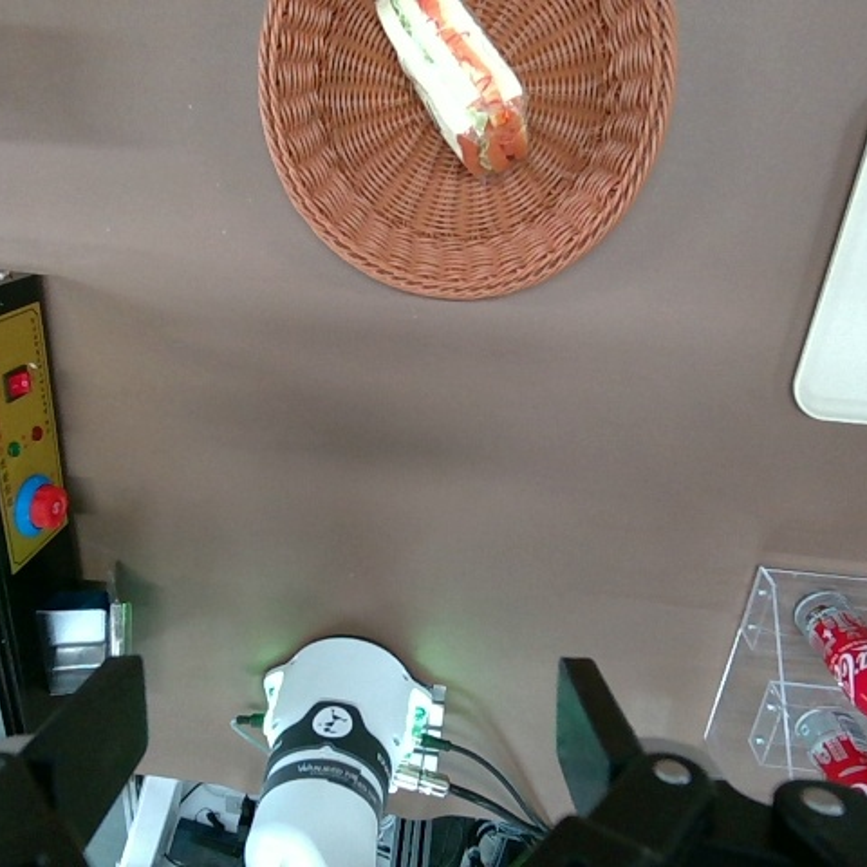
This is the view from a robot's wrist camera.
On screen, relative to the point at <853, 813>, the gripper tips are higher.
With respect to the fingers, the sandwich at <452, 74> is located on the right.
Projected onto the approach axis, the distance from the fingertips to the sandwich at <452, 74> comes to 32.0 centimeters.
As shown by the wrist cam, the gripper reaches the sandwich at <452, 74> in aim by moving up.
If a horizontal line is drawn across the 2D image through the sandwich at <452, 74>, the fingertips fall below it.
